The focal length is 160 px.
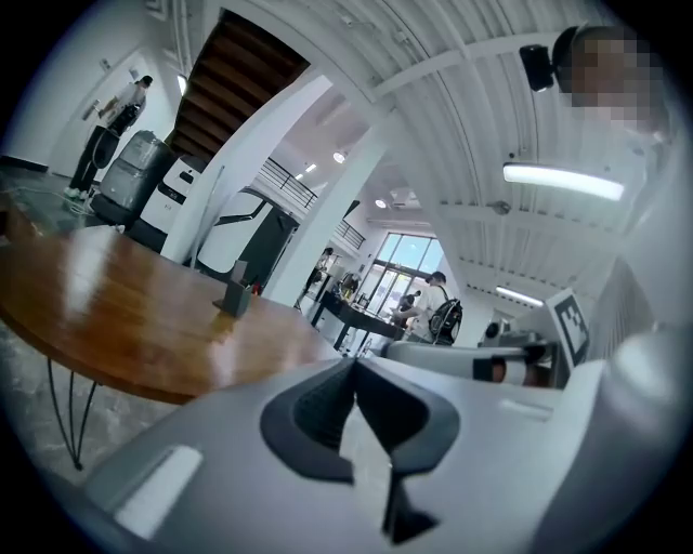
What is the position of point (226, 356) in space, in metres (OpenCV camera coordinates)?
(-0.256, 0.168, 0.277)

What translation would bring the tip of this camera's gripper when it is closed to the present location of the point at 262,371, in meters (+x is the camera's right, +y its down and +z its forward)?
(-0.195, 0.153, 0.193)

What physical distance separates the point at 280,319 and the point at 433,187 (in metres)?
2.590

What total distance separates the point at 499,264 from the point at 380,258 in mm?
4785

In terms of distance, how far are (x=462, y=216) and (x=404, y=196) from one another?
4.278 m

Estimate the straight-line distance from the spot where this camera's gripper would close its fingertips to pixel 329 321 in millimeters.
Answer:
1616

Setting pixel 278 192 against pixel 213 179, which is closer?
pixel 213 179

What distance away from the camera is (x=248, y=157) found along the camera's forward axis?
4.122ft

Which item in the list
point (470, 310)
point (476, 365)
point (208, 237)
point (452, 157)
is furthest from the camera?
point (470, 310)

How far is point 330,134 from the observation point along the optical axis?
180.10 inches

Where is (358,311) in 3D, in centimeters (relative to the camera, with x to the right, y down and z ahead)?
(9.0, 28.9, 136.6)

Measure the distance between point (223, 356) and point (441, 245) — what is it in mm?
3627

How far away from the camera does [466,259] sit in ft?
11.028

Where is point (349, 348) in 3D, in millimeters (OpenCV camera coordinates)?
(9, 796, 1718)

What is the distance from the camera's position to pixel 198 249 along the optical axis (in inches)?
45.72

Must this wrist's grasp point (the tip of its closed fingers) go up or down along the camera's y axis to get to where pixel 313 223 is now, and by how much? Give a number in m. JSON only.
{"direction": "up", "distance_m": 0.457}

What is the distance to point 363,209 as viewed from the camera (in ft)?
22.585

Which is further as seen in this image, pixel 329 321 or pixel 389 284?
pixel 389 284

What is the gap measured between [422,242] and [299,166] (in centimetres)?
591.4

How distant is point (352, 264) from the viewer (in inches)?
297.40

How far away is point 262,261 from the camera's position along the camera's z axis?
1.402 m

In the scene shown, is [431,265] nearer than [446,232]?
No

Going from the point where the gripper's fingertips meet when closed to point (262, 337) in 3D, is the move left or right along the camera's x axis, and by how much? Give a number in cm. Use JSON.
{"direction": "left", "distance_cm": 26.4}

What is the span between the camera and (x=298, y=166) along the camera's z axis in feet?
18.192

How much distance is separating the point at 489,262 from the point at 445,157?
100.53 inches

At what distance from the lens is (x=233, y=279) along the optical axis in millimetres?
452

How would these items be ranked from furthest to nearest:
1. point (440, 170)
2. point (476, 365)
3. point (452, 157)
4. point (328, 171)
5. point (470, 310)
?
point (328, 171), point (470, 310), point (440, 170), point (452, 157), point (476, 365)
